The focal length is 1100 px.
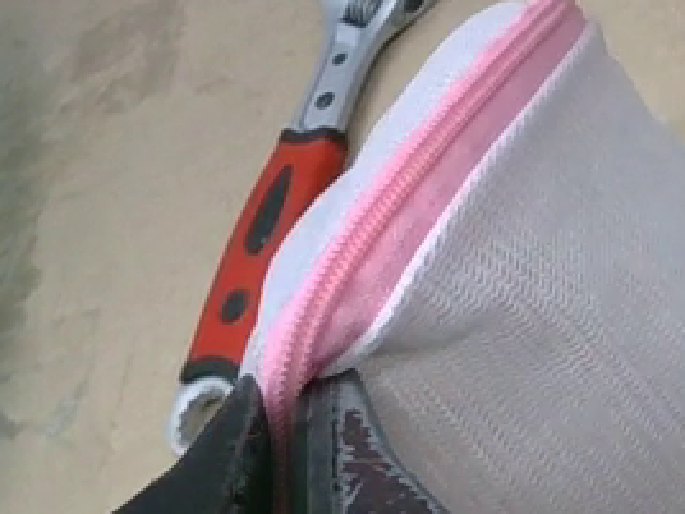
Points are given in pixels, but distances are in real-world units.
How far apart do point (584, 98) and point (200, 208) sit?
1.038ft

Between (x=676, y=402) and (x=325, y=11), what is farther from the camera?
(x=325, y=11)

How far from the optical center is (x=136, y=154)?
1.650ft

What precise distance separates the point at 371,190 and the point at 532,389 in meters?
0.035

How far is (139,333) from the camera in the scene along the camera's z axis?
44.0 centimetres

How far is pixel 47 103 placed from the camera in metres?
0.569

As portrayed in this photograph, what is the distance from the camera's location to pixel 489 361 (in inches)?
5.72

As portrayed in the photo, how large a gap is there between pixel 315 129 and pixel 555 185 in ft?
0.906

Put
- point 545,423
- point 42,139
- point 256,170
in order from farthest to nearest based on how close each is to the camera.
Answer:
1. point 42,139
2. point 256,170
3. point 545,423

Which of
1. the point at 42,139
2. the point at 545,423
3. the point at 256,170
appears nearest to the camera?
the point at 545,423

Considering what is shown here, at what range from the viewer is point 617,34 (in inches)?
15.27

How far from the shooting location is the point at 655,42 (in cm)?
37.6

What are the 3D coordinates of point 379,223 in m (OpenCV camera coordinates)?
(0.005, -0.004, 0.139)

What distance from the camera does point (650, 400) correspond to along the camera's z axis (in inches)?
6.10

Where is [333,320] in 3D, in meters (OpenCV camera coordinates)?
(-0.001, 0.008, 0.135)

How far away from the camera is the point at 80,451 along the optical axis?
423mm

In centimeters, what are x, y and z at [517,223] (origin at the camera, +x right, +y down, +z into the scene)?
(2.4, -0.5, 14.8)

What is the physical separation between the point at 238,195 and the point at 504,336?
31.3cm

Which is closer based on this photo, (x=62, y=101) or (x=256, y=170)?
(x=256, y=170)

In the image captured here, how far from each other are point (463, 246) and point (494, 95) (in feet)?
0.072

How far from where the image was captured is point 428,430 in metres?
0.141

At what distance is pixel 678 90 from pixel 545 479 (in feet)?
0.804
